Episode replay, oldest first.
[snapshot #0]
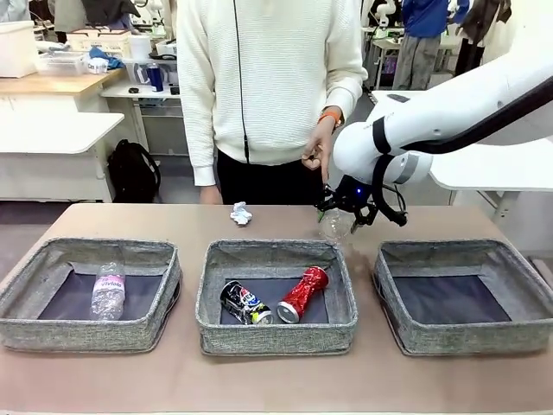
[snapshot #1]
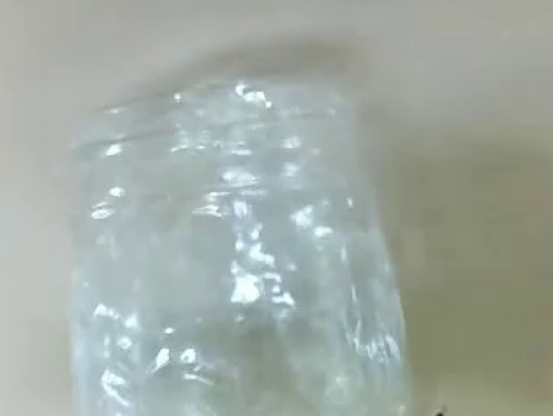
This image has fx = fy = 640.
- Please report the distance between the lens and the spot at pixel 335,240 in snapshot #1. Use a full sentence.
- Seen from the camera, the spot at pixel 335,240 in snapshot #1 lies at a depth of 150 millimeters.
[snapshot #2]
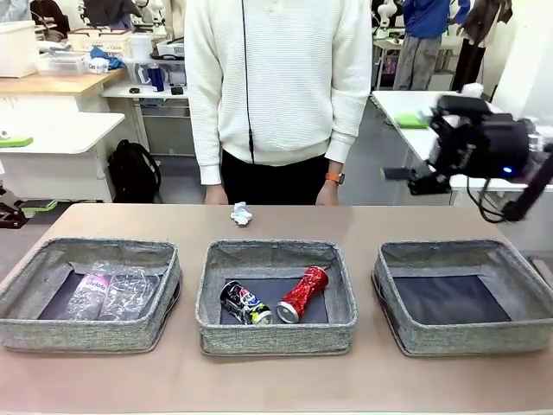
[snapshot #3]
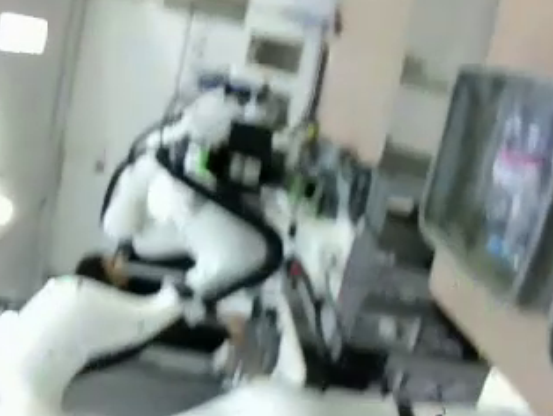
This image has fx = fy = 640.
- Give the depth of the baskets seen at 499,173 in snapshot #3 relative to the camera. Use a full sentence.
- The camera's distance to the baskets seen at 499,173 in snapshot #3 comes out to 688 millimeters.
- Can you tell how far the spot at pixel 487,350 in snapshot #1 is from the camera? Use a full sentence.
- The estimated depth of the spot at pixel 487,350 in snapshot #1 from the camera is 157 millimeters.
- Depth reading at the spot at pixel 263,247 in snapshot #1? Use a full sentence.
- The depth of the spot at pixel 263,247 in snapshot #1 is 151 millimeters.
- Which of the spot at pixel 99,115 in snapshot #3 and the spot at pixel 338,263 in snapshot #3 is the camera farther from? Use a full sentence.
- Comparing the spot at pixel 338,263 in snapshot #3 and the spot at pixel 99,115 in snapshot #3, the more distant object is the spot at pixel 99,115 in snapshot #3.
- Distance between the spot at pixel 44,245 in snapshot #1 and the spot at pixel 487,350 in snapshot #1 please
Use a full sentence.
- The estimated distance from the spot at pixel 487,350 in snapshot #1 to the spot at pixel 44,245 in snapshot #1 is 126 millimeters.
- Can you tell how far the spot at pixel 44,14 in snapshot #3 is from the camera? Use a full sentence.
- From where the picture was taken, the spot at pixel 44,14 in snapshot #3 is about 4347 millimeters away.
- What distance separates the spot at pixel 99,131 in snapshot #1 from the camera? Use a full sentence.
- The range from the camera to the spot at pixel 99,131 in snapshot #1 is 167 millimeters.
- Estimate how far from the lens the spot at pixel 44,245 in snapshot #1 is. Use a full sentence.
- The distance from the camera to the spot at pixel 44,245 in snapshot #1 is 179 millimeters.
